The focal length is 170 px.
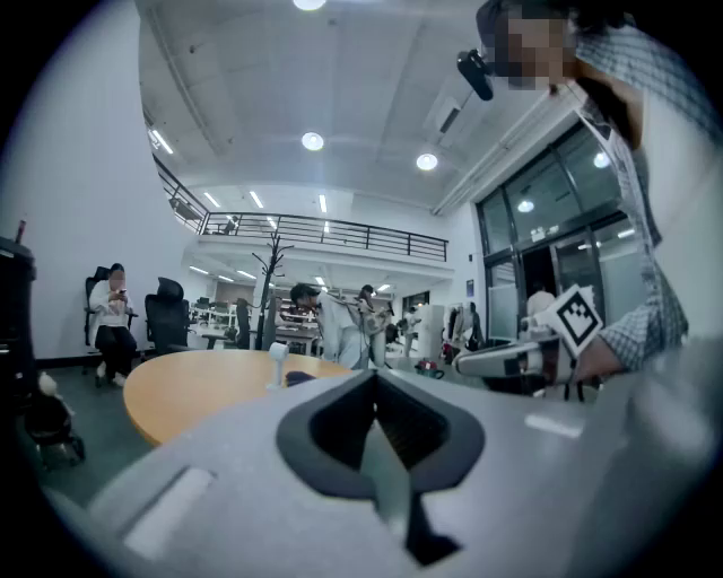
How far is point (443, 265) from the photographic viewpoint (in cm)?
431.5

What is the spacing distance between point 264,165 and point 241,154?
30.02 inches

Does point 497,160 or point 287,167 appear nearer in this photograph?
point 497,160

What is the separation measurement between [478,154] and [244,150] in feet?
18.709

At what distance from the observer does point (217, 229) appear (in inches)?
144.43

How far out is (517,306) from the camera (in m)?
2.655

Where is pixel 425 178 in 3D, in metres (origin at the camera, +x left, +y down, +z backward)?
(-1.636, -2.949, -4.068)

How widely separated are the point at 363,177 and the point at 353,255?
7.385ft

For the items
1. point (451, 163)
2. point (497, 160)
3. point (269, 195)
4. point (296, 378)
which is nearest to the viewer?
point (296, 378)

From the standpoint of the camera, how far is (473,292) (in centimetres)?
359.5

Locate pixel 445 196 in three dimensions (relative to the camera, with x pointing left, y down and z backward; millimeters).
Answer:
(-2279, -2548, -4257)

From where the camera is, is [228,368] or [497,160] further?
[497,160]

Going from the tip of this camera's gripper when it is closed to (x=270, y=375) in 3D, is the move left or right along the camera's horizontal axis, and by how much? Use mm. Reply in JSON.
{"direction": "left", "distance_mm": 429}

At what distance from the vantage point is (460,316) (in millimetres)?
3490

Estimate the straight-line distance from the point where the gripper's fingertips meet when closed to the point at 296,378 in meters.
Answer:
0.623

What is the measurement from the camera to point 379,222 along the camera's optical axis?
4.473m

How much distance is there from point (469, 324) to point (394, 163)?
428.9 cm

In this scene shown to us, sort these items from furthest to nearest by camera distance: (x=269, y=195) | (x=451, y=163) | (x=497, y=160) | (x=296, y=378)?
(x=269, y=195)
(x=451, y=163)
(x=497, y=160)
(x=296, y=378)

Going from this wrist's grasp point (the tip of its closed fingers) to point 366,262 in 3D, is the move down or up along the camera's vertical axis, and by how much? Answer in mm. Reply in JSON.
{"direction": "up", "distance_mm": 616}

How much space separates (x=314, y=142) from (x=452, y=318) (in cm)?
509.8

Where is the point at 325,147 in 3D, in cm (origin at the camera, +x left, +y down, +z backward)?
(96.5, -338.3, -339.4)

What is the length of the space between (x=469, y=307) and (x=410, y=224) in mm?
2766

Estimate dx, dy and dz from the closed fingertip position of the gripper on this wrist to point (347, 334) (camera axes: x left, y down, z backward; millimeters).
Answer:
(155, 339, -1221)

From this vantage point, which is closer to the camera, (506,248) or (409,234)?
(506,248)

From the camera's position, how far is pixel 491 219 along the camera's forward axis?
3424 millimetres

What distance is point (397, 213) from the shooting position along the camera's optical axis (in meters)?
4.614

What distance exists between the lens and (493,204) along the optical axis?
334.1 cm
